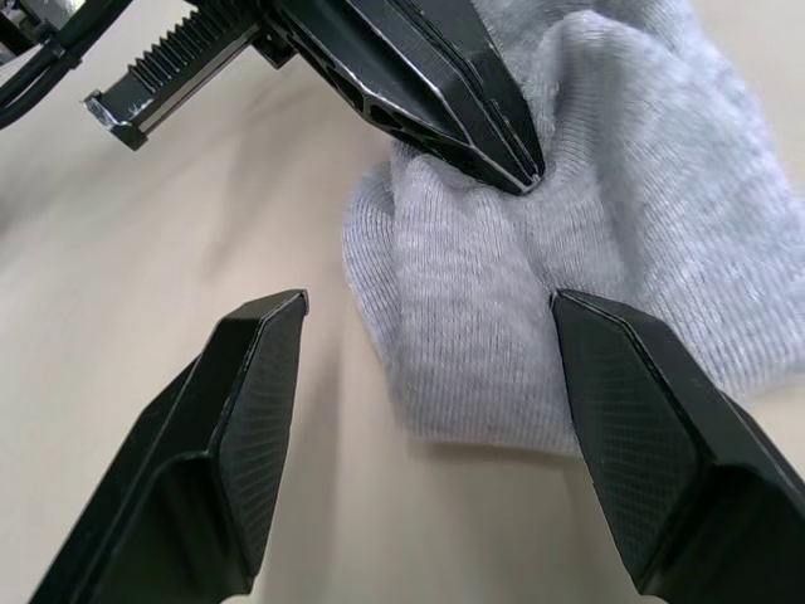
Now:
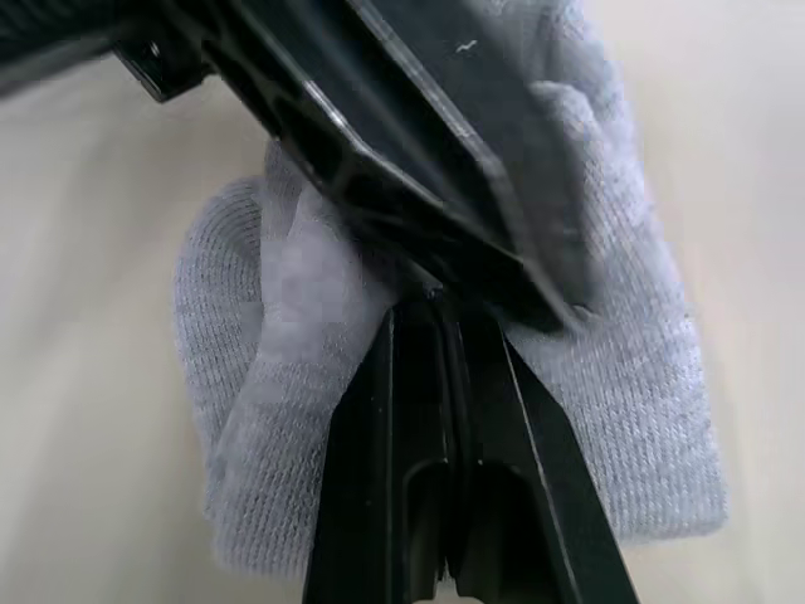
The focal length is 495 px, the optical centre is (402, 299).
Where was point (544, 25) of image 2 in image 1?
out of view
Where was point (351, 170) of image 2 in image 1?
moved
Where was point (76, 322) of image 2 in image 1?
hidden
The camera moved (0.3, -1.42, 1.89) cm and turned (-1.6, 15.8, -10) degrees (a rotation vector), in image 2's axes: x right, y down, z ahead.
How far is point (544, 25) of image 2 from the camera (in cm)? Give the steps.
Match in image 1: out of view, so can't triangulate
Estimated depth: about 8.9 cm
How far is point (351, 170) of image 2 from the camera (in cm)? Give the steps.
Match in image 1: it moved, so can't triangulate
Estimated depth: about 6.8 cm
